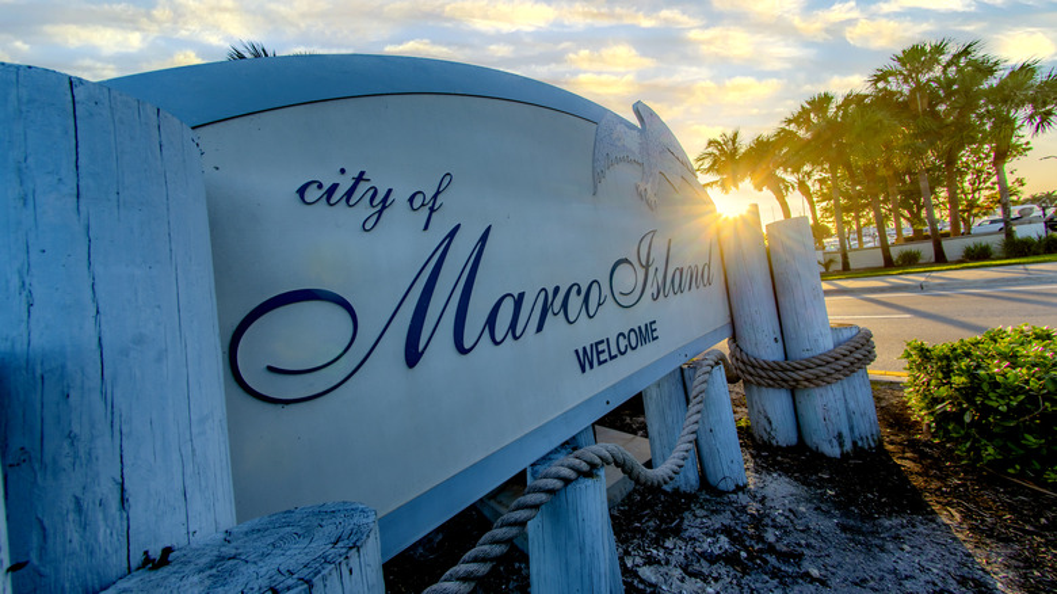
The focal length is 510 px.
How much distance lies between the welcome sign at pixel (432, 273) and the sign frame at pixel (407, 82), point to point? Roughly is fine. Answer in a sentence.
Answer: The welcome sign at pixel (432, 273) and the sign frame at pixel (407, 82) are 0.8 meters apart.
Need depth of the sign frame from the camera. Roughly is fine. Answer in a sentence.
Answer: The sign frame sits 2.0 meters from the camera.
